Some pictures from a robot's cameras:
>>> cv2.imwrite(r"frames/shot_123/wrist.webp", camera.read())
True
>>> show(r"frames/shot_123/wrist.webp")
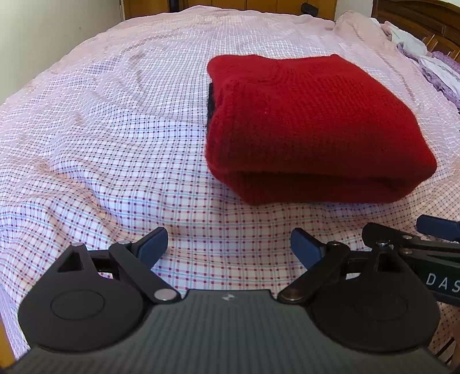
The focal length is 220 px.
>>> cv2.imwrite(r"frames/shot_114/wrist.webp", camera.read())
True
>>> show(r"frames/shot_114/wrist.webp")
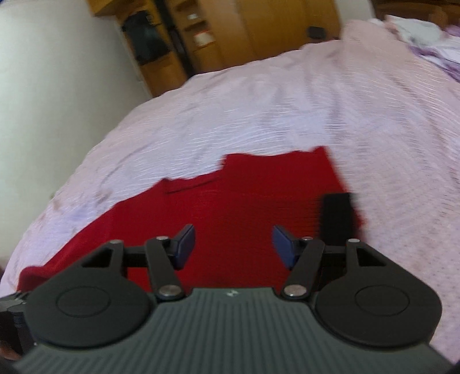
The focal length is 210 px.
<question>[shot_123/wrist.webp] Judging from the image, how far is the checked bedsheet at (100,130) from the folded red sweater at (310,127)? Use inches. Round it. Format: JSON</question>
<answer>{"result_in": 11}</answer>
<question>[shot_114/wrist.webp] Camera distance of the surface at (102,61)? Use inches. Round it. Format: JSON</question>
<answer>{"result_in": 95}</answer>
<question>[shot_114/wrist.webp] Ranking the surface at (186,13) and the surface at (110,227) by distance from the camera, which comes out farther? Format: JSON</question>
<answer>{"result": "surface at (186,13)"}</answer>
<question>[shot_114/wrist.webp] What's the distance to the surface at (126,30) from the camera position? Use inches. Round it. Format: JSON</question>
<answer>{"result_in": 99}</answer>
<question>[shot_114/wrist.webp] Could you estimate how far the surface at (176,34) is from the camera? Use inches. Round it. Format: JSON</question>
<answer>{"result_in": 108}</answer>
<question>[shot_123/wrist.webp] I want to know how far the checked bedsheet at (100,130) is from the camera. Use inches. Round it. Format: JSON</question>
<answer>{"result_in": 11}</answer>
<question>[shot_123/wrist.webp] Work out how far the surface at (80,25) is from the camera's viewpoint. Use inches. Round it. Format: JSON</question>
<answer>{"result_in": 64}</answer>
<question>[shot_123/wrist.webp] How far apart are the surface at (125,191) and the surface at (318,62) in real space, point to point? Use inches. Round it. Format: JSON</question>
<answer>{"result_in": 11}</answer>
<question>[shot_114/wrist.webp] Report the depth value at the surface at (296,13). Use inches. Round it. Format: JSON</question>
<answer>{"result_in": 77}</answer>
